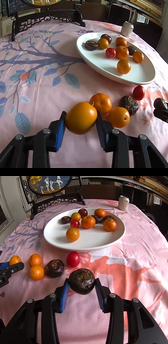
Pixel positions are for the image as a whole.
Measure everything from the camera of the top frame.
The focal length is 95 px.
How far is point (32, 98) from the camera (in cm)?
16.2
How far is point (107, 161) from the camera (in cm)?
11.1
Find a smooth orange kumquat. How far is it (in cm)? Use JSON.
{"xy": [81, 118], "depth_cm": 9.5}
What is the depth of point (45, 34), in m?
0.324
